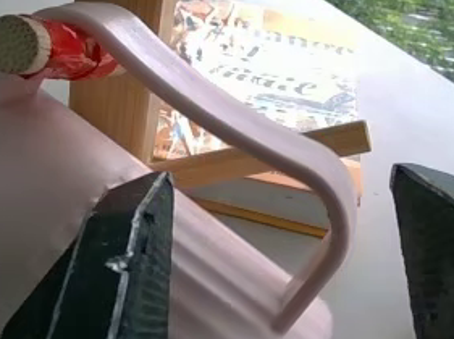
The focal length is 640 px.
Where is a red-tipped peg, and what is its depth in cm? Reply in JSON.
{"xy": [46, 46], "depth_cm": 12.4}
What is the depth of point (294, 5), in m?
0.633
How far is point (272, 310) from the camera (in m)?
0.139
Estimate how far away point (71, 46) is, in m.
0.130
